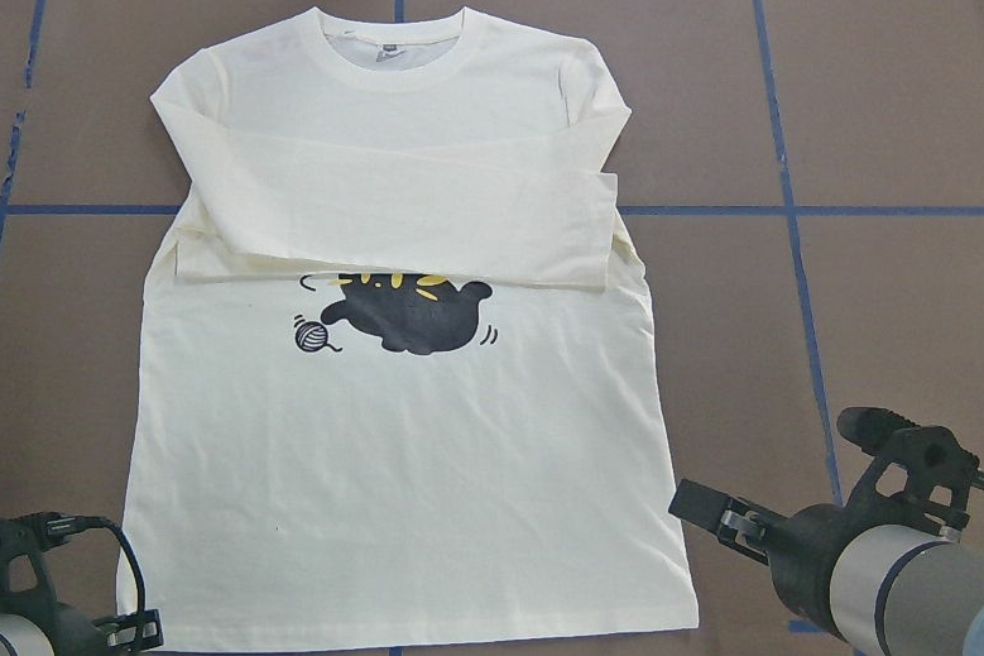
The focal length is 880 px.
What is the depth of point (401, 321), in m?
0.853
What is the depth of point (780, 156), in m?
0.929
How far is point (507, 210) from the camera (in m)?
0.894
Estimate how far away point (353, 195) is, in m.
0.896
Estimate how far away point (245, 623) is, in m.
0.751
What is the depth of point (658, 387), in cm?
83.3
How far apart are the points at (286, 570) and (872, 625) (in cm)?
47.1
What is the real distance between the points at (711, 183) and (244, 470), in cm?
54.8
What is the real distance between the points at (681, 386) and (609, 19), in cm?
42.5
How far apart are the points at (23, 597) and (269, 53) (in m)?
0.614
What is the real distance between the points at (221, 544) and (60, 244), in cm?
34.8
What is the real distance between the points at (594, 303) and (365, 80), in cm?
34.4
